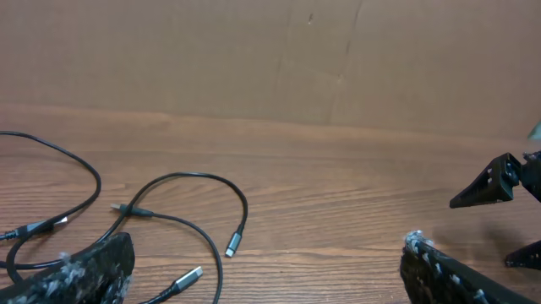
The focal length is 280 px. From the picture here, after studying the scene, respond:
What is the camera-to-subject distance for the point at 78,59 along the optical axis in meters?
0.505

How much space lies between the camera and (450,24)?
610mm

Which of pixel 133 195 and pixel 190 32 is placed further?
pixel 190 32

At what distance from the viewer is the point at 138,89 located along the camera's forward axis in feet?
1.810

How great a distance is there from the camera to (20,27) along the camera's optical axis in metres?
0.468

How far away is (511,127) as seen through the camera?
0.795 meters

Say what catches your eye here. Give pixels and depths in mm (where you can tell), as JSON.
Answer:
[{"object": "brown cardboard wall", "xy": [271, 58], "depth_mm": 573}, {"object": "cables", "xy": [180, 220]}]

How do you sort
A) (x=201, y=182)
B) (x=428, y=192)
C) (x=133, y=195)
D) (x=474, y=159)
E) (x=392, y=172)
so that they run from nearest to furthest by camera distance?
(x=133, y=195)
(x=201, y=182)
(x=428, y=192)
(x=392, y=172)
(x=474, y=159)

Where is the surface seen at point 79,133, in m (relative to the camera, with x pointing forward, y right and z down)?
(0.462, -0.325, -0.034)

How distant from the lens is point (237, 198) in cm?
38.2

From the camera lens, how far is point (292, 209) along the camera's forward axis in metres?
0.381

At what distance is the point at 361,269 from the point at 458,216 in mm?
229

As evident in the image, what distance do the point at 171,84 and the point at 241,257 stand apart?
402 mm

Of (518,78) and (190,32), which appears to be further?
(518,78)

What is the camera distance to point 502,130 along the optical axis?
2.604 feet

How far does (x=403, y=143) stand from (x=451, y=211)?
0.238 metres

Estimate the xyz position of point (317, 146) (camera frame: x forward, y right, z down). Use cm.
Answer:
(56.2, 9.4, -1.3)

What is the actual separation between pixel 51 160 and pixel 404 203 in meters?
0.531
